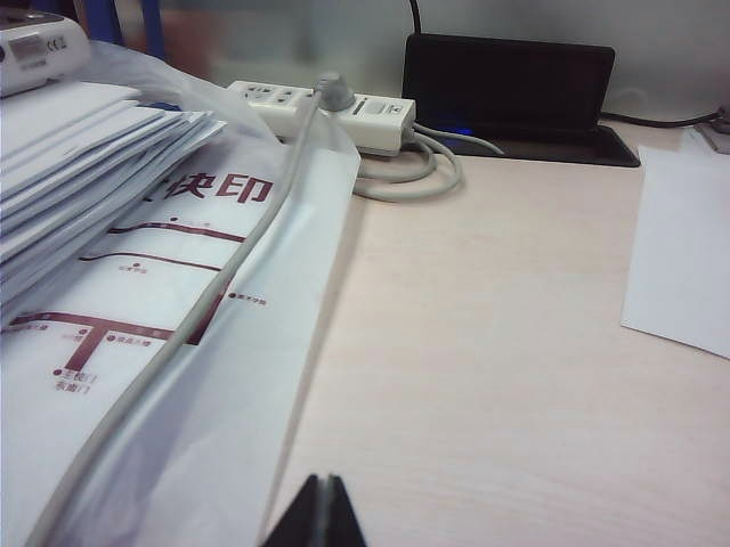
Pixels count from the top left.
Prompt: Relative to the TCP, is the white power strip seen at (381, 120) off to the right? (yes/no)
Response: yes

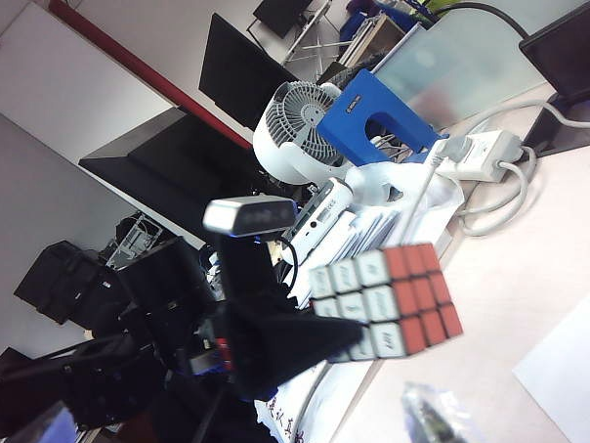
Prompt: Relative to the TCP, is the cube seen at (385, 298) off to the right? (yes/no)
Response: yes

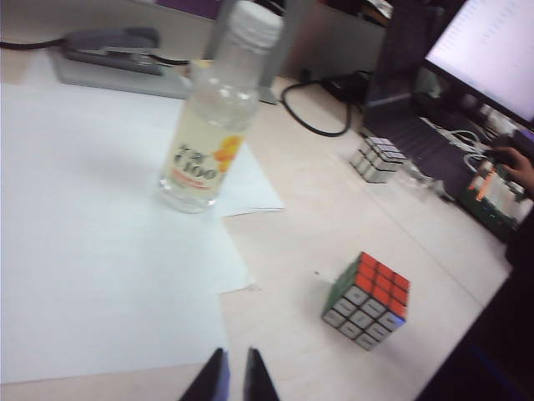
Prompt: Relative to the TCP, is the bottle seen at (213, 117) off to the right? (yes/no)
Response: no

